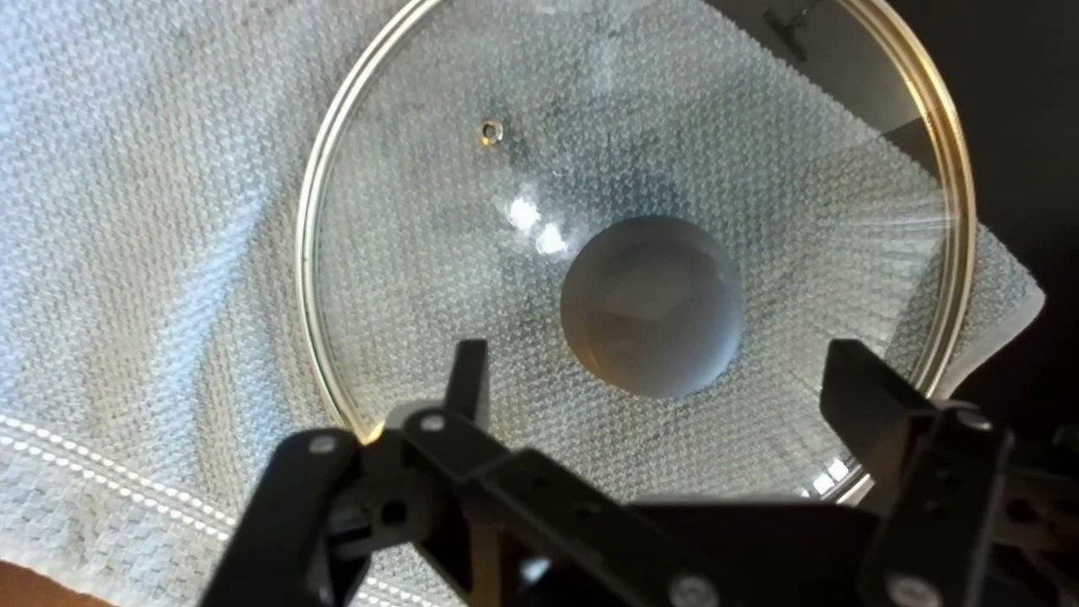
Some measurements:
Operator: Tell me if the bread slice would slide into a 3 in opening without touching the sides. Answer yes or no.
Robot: I can't tell, because I don't see any bread slice.
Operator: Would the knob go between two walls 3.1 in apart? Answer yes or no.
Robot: Yes
